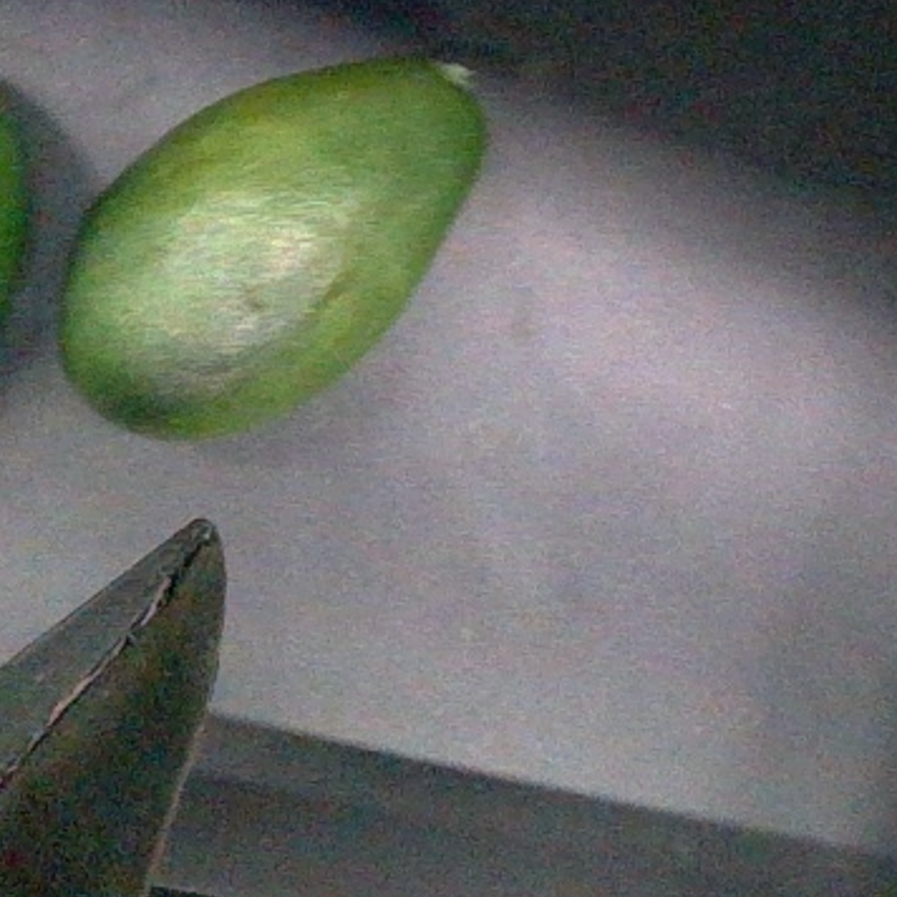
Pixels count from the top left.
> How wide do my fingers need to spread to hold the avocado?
Around 5.0 cm
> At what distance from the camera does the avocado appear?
Around 16.5 cm
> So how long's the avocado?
Around 8.6 cm
